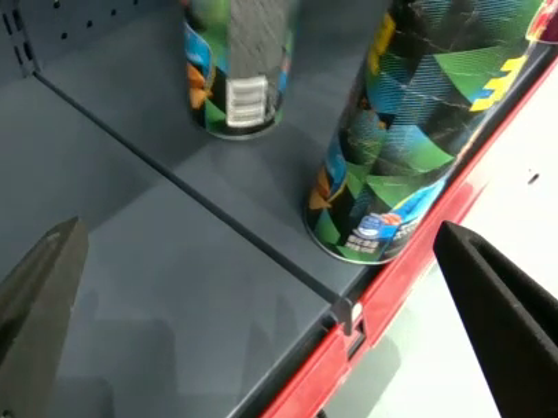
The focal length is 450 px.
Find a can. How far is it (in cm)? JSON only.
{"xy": [238, 29], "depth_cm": 25.1}
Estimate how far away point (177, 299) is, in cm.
25.2
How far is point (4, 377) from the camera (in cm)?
8.0
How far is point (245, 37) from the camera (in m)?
0.255
